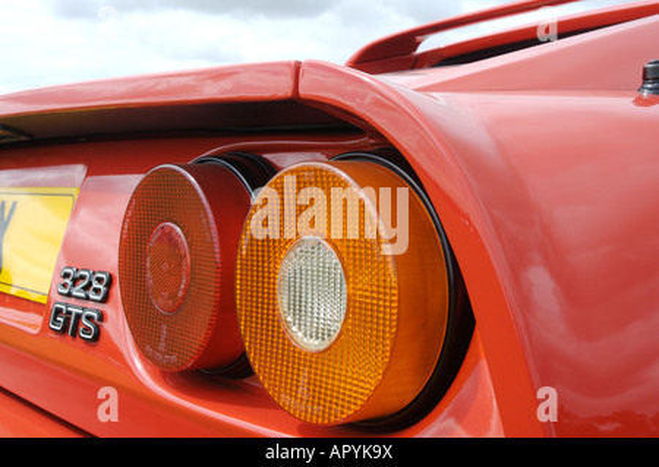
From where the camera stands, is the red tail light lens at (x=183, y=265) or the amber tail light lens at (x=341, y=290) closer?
The amber tail light lens.
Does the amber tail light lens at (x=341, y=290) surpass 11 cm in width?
Yep.
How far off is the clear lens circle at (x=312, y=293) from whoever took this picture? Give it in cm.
63.1 cm.
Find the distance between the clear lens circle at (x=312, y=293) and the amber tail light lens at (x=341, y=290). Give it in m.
0.022 m.
